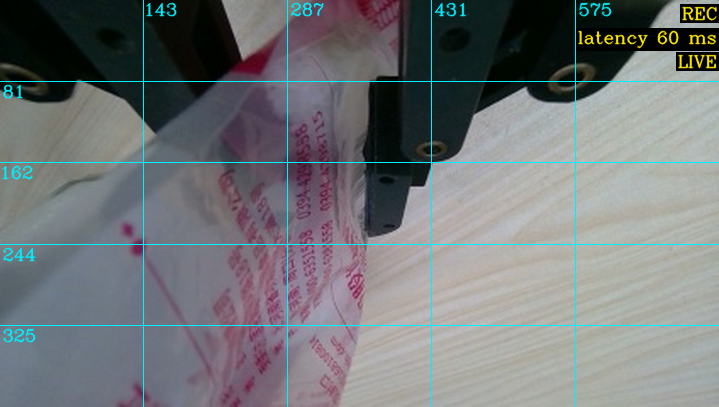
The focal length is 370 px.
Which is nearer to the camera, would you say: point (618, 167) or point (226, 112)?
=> point (226, 112)
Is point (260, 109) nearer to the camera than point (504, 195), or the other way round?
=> point (260, 109)
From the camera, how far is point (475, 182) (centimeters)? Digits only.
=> 15
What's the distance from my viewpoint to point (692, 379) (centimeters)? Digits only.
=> 21
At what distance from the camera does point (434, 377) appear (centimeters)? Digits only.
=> 24
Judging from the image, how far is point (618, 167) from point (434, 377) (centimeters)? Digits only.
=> 17
